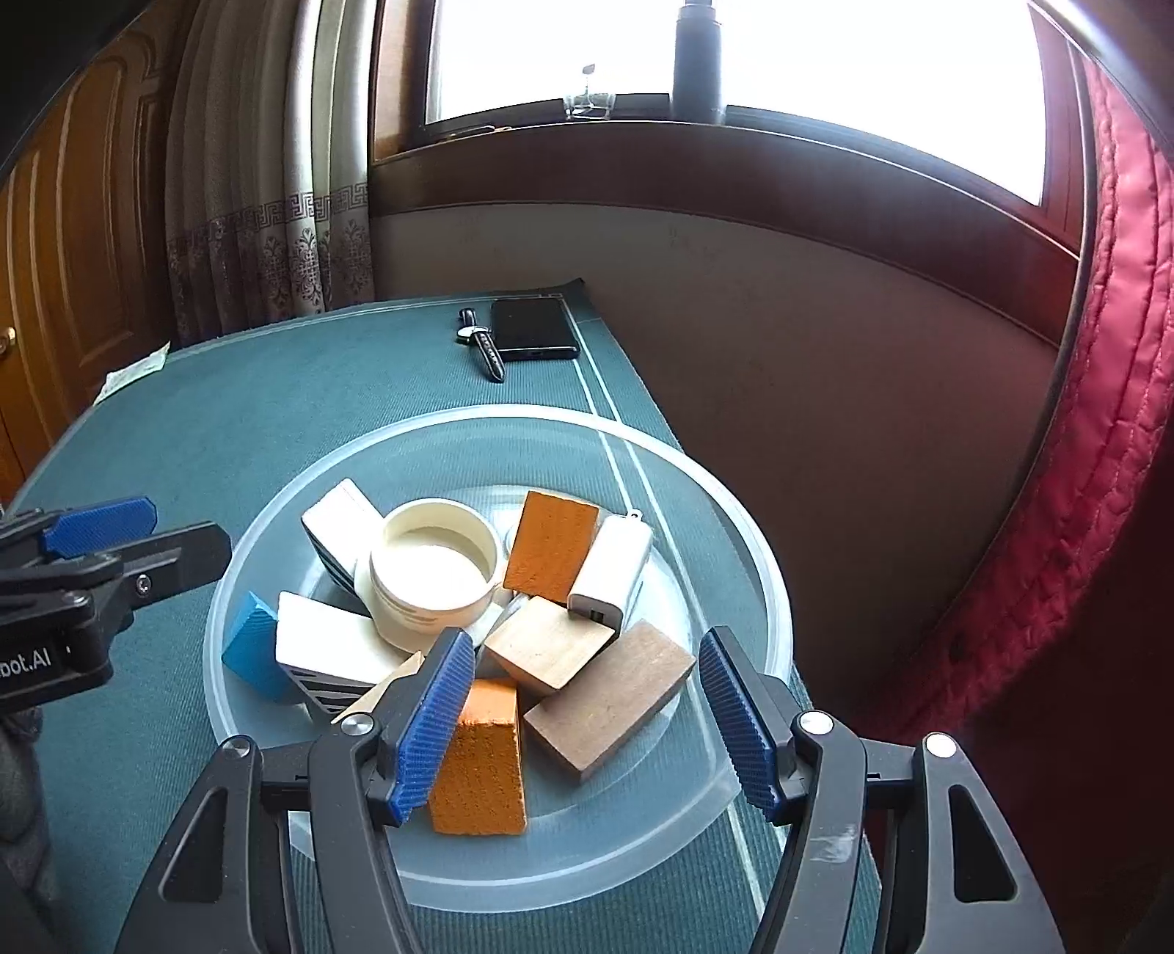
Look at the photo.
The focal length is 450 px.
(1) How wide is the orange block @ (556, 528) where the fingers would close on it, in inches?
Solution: 1.1 in.
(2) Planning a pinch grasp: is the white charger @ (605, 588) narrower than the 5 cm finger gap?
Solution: Yes.
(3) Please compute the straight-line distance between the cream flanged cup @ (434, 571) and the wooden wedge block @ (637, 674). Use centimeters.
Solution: 8.2 cm.
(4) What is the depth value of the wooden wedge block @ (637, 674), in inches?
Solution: 5.8 in.
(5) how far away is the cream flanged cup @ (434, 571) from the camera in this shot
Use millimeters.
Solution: 159 mm.
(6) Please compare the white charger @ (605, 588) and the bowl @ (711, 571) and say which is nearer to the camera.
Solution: The white charger.
